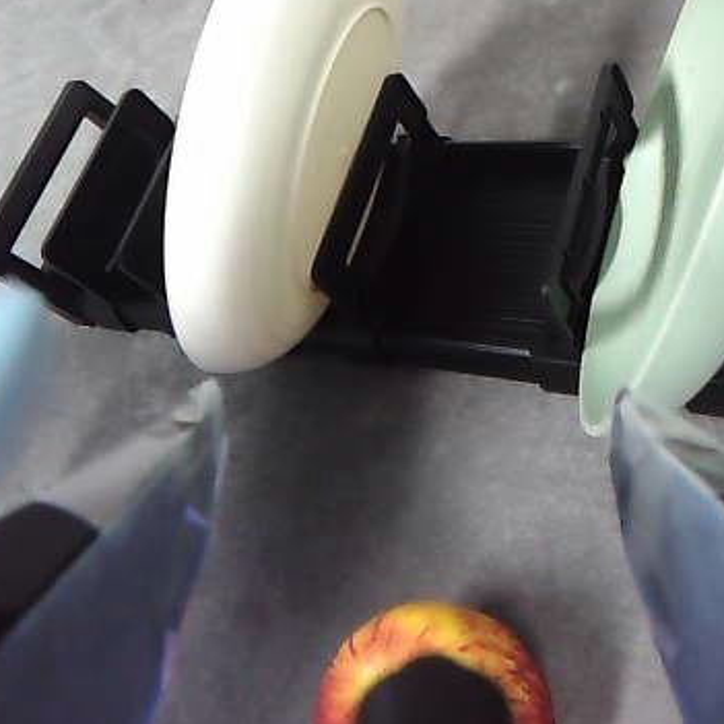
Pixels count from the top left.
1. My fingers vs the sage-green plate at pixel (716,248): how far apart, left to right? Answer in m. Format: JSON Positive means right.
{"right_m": 0.067}
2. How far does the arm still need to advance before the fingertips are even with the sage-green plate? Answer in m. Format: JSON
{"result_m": 0.078}
